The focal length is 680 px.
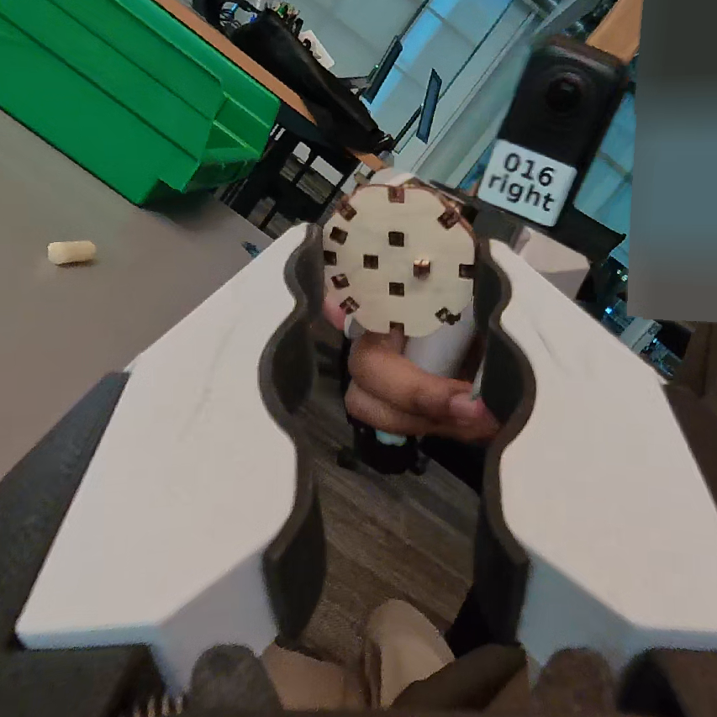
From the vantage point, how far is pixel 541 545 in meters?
0.071

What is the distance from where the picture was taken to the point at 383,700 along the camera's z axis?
277 mm

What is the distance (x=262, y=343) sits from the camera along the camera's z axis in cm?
10.1

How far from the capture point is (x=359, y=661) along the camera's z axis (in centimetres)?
26.1

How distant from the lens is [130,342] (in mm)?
309
